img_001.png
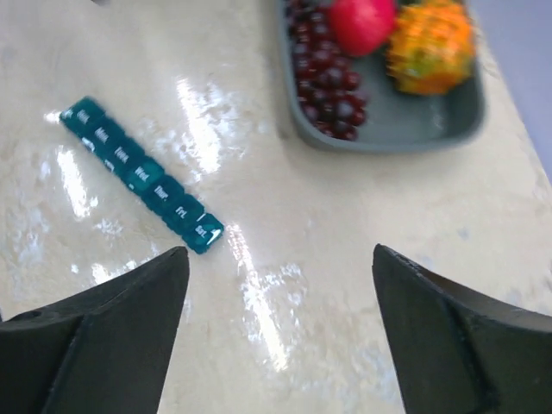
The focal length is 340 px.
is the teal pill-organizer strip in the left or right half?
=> left
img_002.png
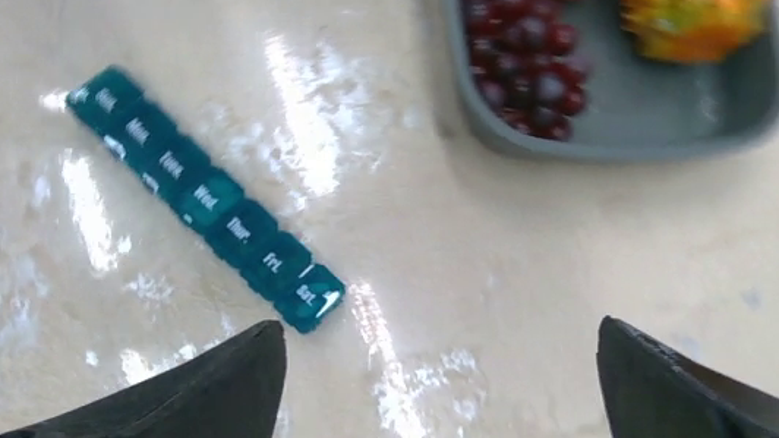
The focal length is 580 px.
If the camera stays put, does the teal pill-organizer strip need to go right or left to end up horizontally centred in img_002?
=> right
